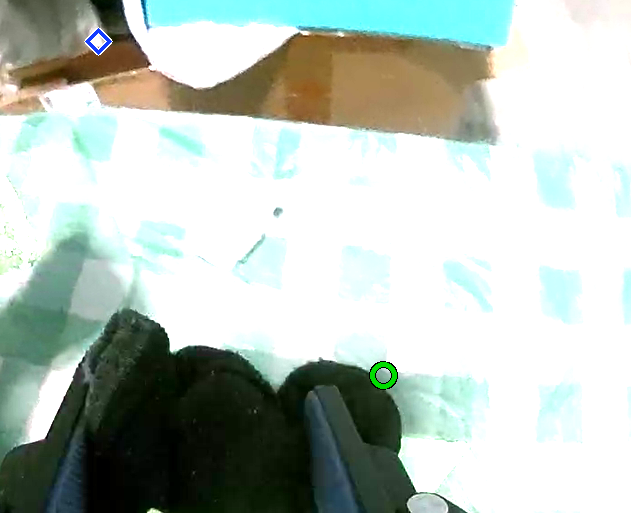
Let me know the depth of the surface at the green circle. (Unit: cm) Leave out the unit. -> 28.8
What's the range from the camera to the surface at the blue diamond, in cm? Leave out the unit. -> 79.6
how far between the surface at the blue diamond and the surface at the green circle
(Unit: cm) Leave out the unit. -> 75.3
